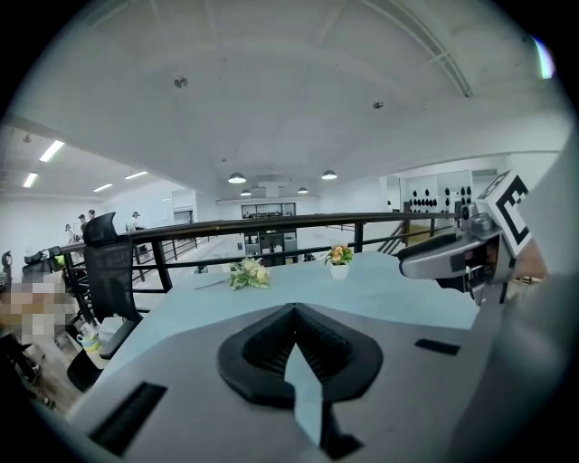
- the spot at (177, 289) depth (from camera): 1.5 ft
- the spot at (369, 199) distance from viewpoint: 14.2 ft
- depth of the spot at (192, 207): 14.6 ft
- the spot at (259, 131) observed depth: 10.2 ft
- the spot at (213, 153) depth estimate: 11.8 ft
- depth reading for the spot at (252, 115): 8.2 ft
- sensor-to-spot at (213, 312) distance: 1.1 ft
- est. distance the spot at (252, 115) to the spot at (369, 199): 14.2 ft
